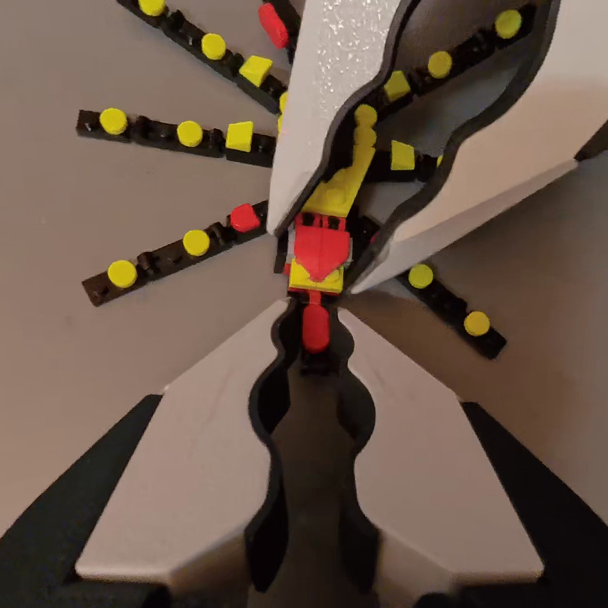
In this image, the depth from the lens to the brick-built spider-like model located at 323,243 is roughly 0.144 metres.
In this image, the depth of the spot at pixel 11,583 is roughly 0.060 metres.
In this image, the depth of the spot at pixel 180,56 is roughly 0.183 metres.
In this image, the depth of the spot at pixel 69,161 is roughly 0.164 metres.
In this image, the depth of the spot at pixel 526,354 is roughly 0.163 metres.
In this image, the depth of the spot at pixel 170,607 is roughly 0.058 metres.
